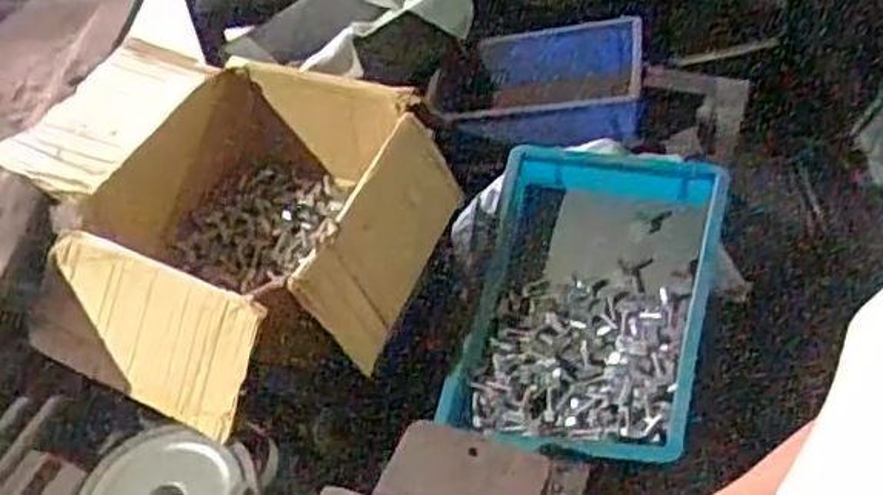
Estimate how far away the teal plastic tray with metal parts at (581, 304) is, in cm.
98.7
